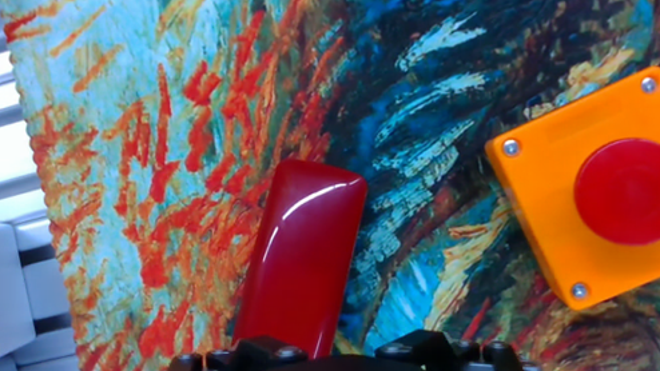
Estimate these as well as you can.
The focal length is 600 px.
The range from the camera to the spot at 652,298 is 29.9 cm.
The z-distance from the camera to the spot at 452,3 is 30.9 cm.
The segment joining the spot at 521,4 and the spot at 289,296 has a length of 18.7 cm.
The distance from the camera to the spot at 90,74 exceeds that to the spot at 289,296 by 4.8 cm.
